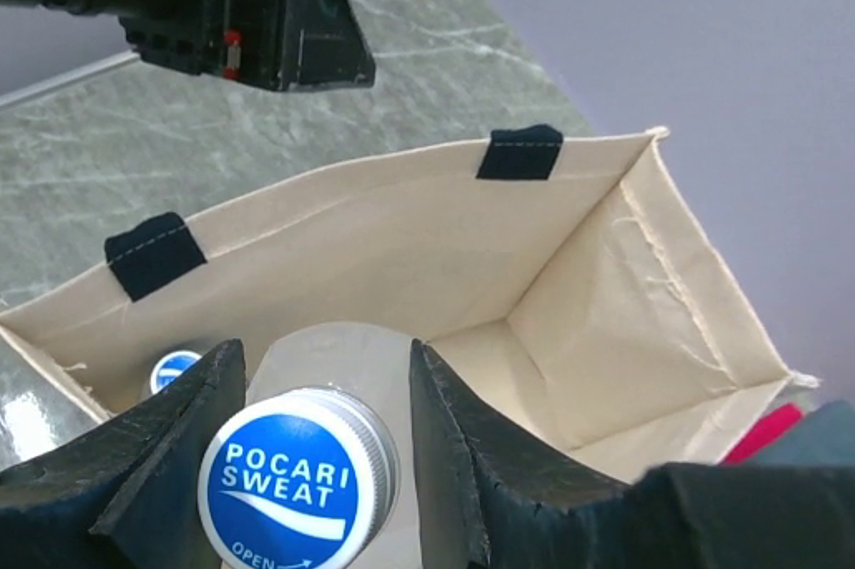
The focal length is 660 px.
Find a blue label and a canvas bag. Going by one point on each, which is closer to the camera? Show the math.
Blue label: pixel (281, 485), depth ≈ 9.8 cm
Canvas bag: pixel (547, 257), depth ≈ 44.0 cm
Compare the depths: 9.8 < 44.0
Closer: blue label
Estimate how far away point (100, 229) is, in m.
0.565
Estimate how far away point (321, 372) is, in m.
0.154
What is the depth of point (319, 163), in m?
0.609
